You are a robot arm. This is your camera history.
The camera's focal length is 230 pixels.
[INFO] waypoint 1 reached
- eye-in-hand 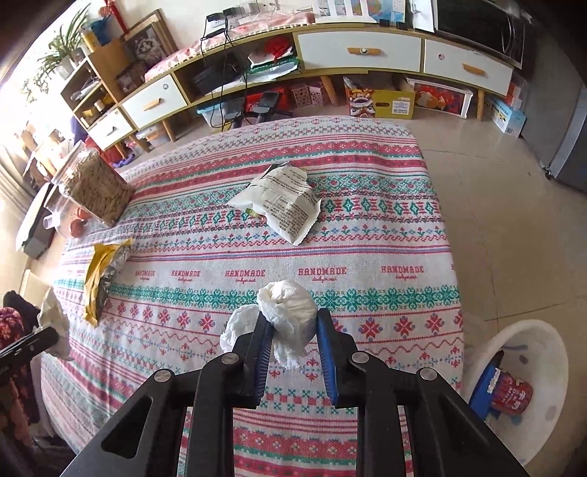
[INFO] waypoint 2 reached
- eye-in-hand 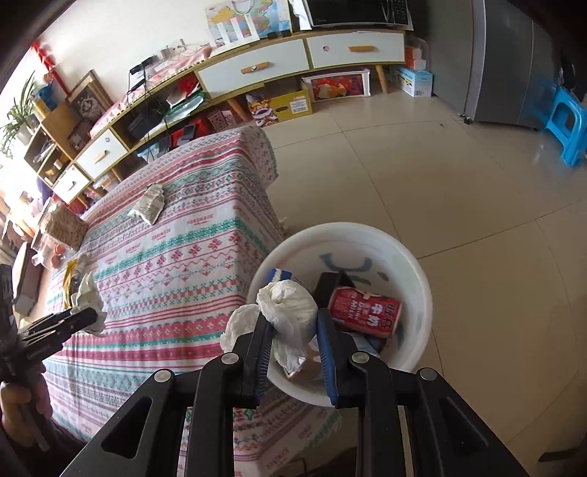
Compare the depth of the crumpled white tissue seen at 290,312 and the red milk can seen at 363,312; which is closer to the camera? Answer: The crumpled white tissue is nearer the lens.
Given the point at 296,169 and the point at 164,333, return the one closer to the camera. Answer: The point at 164,333 is in front.
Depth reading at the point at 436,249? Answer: Looks like 50.7cm.
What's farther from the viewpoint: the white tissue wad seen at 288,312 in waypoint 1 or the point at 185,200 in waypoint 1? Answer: I think the point at 185,200 in waypoint 1.
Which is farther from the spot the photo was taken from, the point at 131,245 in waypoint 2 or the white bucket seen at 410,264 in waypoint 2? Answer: The more distant is the point at 131,245 in waypoint 2.
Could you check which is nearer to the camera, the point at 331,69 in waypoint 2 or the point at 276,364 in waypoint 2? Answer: That would be the point at 276,364 in waypoint 2.
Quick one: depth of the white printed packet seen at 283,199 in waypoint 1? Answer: It's roughly 20.7cm from the lens.
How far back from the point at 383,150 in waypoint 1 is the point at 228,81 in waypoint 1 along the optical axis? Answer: About 48.2cm further away.
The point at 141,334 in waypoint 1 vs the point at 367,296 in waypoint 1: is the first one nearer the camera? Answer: no
